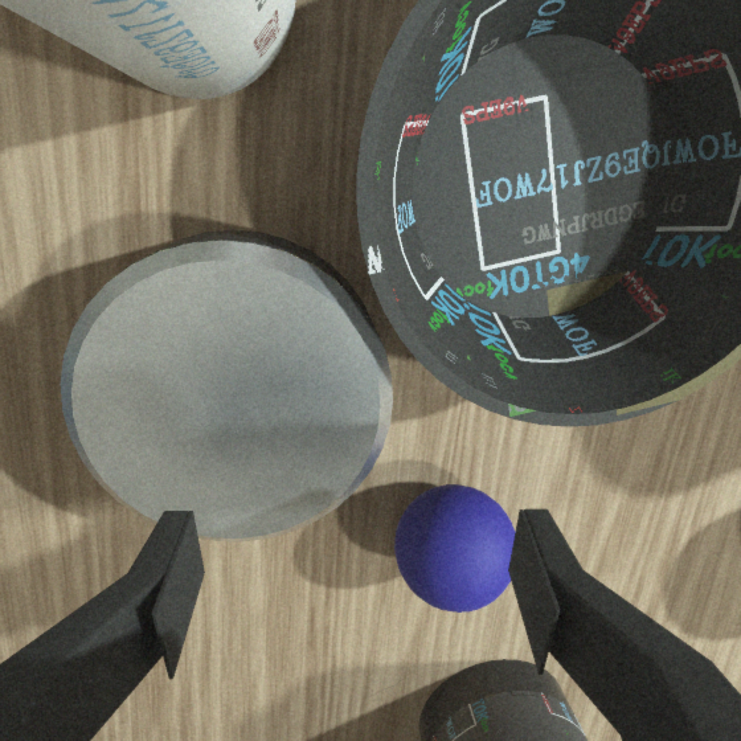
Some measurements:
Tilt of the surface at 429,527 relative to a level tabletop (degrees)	65
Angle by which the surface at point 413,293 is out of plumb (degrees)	22
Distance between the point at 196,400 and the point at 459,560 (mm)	88
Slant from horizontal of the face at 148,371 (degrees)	0
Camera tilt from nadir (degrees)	21
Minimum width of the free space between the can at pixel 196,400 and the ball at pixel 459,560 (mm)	25
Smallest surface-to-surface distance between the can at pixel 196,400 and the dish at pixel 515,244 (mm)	8
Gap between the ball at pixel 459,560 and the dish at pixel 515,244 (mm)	39
